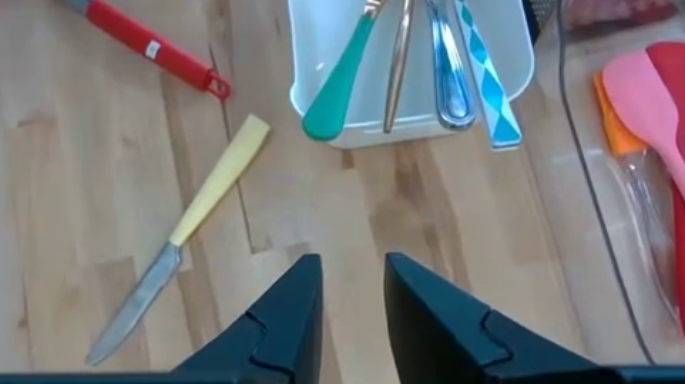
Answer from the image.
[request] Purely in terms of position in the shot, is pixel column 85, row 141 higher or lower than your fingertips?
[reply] Pixel column 85, row 141 is higher in the shot.
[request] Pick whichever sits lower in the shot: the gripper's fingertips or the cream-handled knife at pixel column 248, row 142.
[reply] The gripper's fingertips are lower in the shot.
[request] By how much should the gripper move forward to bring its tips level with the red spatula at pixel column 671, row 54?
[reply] Roughly 241 mm ahead of the tips.
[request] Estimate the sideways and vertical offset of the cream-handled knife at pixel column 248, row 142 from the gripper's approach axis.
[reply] The alignment correction needed for the cream-handled knife at pixel column 248, row 142 in the gripper's frame is 60 mm left and 24 mm down.
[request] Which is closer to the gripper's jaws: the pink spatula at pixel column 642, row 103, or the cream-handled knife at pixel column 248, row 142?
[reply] The cream-handled knife is nearer.
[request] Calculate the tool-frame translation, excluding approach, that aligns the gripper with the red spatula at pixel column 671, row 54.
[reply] The in-plane displacement from the gripper axis to the red spatula at pixel column 671, row 54 amounts to 238 mm right and 37 mm up.
